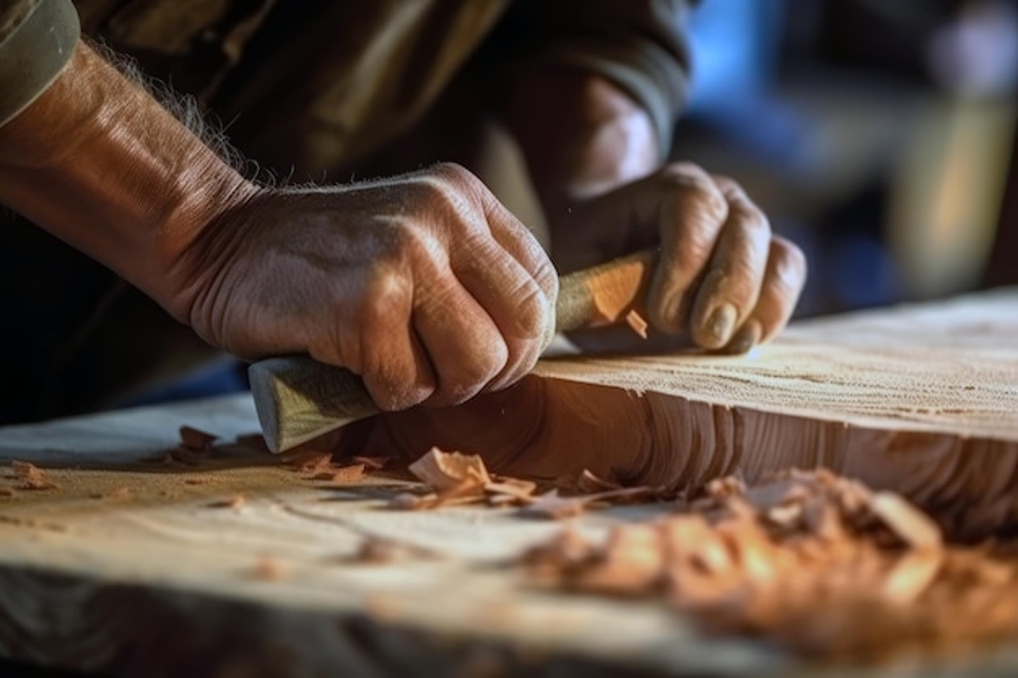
### I need to know: is the chisel over 40 inches from the camera?
1: No
2: Yes
1

### Which one's further back, the point at x=930, y=571 or the point at x=114, y=108?
1: the point at x=114, y=108
2: the point at x=930, y=571
1

### please estimate depth for the point at x=691, y=317
1: 13.2 inches
2: 6.1 inches
3: 28.7 inches
3

